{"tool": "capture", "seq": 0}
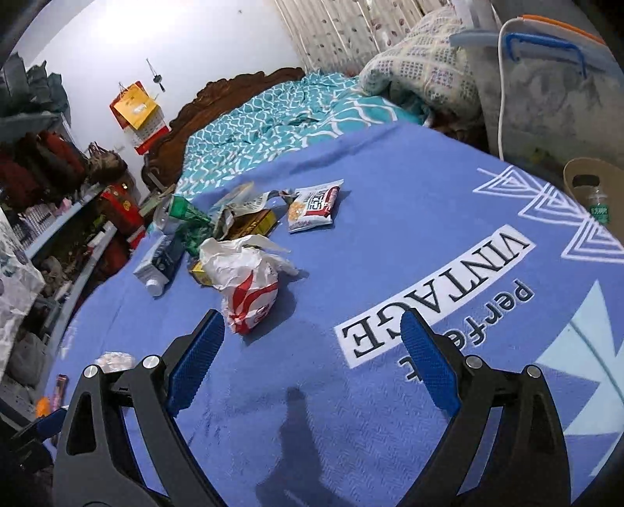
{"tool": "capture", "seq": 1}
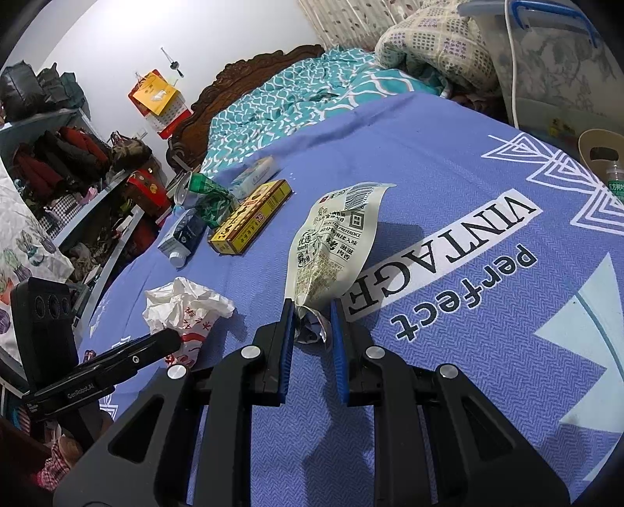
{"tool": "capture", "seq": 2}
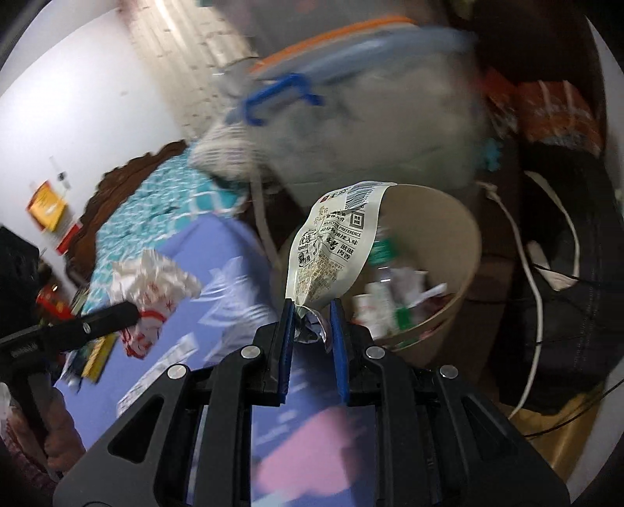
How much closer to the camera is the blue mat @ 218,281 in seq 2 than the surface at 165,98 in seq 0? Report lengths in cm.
123.7 cm
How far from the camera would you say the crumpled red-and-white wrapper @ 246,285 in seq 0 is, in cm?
17.3 cm
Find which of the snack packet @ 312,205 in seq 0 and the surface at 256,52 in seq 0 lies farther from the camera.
The surface at 256,52 in seq 0
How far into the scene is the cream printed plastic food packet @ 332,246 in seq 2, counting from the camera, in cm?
13.8 cm
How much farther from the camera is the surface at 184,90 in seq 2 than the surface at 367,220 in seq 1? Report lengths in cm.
137.3 cm
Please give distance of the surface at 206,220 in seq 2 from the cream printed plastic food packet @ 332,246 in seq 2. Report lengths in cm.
47.4 cm
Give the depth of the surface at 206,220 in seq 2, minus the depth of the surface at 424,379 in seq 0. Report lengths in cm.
44.6 cm
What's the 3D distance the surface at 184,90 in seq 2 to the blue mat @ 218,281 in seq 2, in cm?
210.2 cm
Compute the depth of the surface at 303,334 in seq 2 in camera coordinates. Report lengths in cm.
12.9 cm
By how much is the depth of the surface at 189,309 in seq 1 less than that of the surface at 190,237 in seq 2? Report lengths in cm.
33.7 cm
